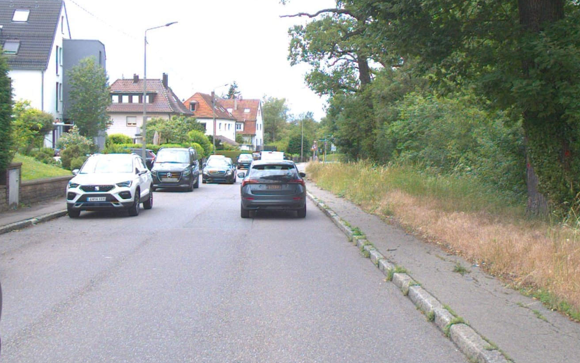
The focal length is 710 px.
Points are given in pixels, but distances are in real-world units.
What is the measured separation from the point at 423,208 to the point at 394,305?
403 inches

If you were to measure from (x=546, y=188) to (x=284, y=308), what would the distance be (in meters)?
8.77

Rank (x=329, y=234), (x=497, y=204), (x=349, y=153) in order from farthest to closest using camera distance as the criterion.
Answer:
(x=349, y=153) > (x=497, y=204) > (x=329, y=234)

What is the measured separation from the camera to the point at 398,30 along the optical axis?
13.8m

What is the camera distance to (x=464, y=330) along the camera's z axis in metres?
6.40

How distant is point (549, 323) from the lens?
21.7 feet

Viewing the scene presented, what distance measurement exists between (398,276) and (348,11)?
21.5ft

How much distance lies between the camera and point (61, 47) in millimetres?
60153

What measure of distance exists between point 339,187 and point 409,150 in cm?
1131

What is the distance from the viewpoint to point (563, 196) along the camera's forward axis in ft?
45.7

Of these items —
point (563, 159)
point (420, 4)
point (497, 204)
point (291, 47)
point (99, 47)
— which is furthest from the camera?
point (99, 47)

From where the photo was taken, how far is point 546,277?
8.02 m

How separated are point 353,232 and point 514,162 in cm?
768

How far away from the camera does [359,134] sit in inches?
1947

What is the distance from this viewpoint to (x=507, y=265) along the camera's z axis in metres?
9.30

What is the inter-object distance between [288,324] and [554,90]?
29.9 feet

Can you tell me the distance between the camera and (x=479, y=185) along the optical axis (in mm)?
21298

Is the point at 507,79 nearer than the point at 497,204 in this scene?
Yes

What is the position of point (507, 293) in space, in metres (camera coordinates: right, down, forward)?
(2.48, 1.21, 8.16)

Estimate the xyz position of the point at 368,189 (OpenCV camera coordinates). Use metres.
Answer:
(2.58, 0.26, 23.59)

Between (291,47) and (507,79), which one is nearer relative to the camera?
(507,79)

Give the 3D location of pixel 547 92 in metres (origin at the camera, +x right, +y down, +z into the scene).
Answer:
(4.79, -1.58, 13.20)

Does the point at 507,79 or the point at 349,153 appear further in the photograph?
the point at 349,153
